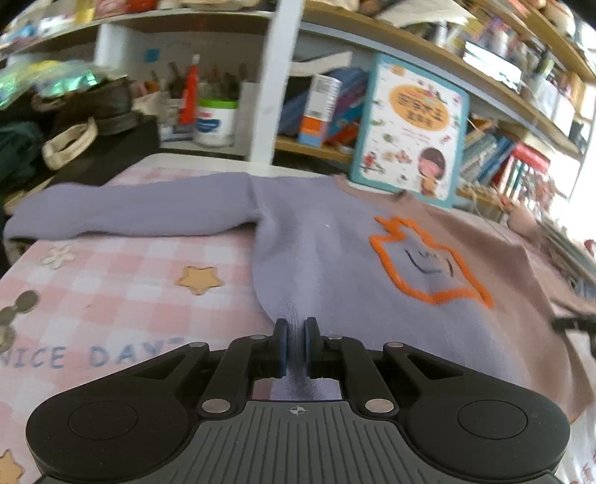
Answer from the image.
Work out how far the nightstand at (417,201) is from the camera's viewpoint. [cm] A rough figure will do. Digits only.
Nightstand not visible.
At which pixel can you see the two-tone sweater, and how far away, in cm?
(320,260), 22 cm
What's the depth to the spot at pixel (261,185)? [cm] A rough figure will do. Digits only.
32
Which lies at the greater depth: the spot at pixel (90,373) or the pink checked cloth at (111,282)?
pink checked cloth at (111,282)
Does the photo show a picture book?
Yes.
Report the depth difference of the spot at pixel (281,19) with respect to the spot at pixel (168,238). [cm] A rough figure will do. Digits only.
10
